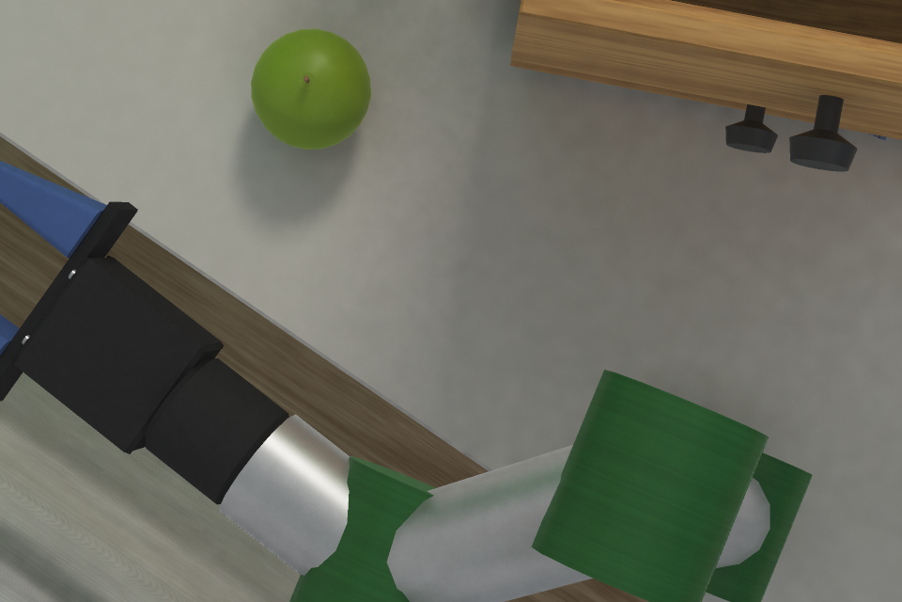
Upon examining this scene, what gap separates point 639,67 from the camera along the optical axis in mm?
852

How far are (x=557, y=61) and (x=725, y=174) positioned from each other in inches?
11.66

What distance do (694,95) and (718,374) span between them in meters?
0.15

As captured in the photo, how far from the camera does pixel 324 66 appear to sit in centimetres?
109.5

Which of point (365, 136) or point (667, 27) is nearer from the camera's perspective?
point (667, 27)

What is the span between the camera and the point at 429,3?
1.16 m

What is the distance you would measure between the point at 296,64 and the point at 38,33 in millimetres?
162

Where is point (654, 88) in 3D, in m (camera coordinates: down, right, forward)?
(-0.116, 0.111, 1.126)

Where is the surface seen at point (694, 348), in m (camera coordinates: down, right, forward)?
(0.026, 0.135, 1.147)

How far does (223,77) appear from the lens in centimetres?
115.3

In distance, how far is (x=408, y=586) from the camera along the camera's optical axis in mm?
811

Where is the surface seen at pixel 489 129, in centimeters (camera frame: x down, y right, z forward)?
(-9.6, 2.2, 115.2)

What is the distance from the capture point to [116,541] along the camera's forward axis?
1140mm

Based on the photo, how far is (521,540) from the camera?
775 millimetres

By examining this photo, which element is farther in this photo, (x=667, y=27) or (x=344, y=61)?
(x=344, y=61)

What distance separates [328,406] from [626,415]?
109.8cm

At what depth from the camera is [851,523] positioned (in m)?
1.14

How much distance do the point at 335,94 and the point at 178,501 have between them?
45.1cm

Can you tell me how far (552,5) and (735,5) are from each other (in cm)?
13.9

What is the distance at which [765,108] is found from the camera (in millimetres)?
1083
